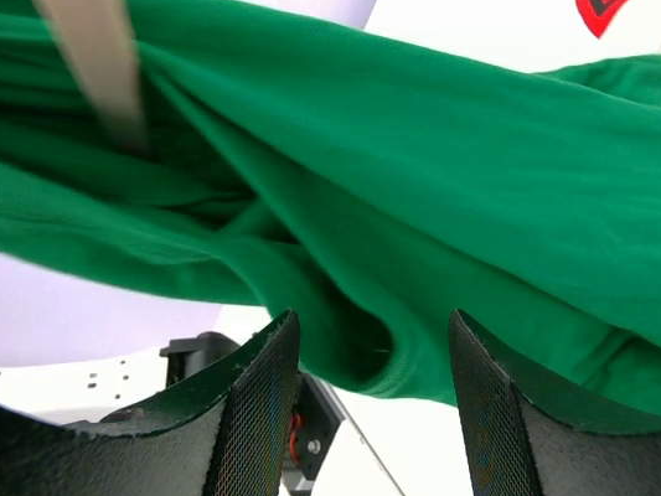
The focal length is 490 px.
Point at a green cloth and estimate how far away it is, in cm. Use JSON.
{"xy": [373, 185], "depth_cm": 16.1}
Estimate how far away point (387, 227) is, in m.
0.179
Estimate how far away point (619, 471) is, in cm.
4.8
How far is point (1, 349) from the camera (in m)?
0.676
